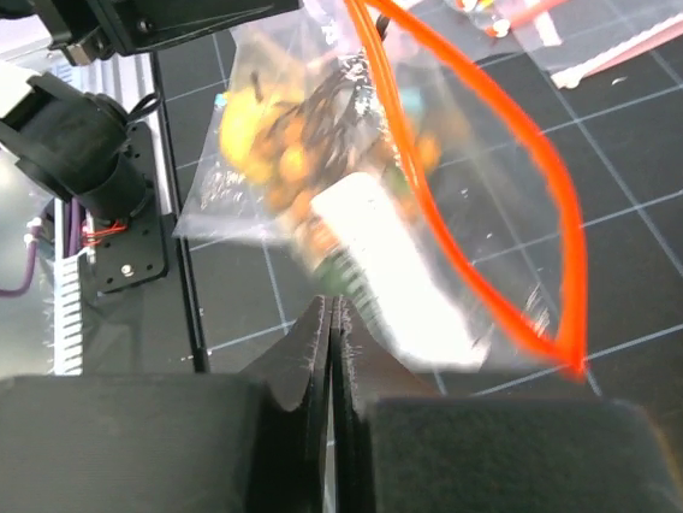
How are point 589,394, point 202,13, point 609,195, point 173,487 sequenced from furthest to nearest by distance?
1. point 609,195
2. point 589,394
3. point 202,13
4. point 173,487

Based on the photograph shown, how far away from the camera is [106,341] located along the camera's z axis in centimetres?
42.5

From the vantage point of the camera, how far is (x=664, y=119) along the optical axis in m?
0.437

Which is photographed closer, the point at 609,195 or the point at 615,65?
the point at 609,195

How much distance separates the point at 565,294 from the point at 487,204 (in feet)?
0.338

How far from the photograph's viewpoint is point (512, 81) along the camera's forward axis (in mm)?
482

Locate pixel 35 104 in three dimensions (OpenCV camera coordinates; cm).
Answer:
(-24.3, -12.1, 36.8)

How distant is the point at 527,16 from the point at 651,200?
0.247m

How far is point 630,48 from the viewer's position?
0.475 meters

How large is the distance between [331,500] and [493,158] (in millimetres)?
404

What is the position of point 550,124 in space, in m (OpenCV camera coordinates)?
(0.202, -0.128, 0.454)

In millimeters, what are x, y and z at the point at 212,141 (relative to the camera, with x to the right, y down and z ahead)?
(-140, -125, 509)

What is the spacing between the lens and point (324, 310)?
0.415ft

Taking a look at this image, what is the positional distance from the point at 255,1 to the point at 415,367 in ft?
0.928

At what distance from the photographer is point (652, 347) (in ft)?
1.174

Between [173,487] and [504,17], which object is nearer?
[173,487]

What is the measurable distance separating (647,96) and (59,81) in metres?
0.529

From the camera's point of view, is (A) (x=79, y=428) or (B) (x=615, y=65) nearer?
(A) (x=79, y=428)

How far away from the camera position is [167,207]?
47.7cm

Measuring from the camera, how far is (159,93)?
1.789ft

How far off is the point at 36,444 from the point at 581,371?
392 millimetres

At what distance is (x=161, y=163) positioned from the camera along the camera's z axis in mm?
502

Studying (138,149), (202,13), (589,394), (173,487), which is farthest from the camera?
(138,149)
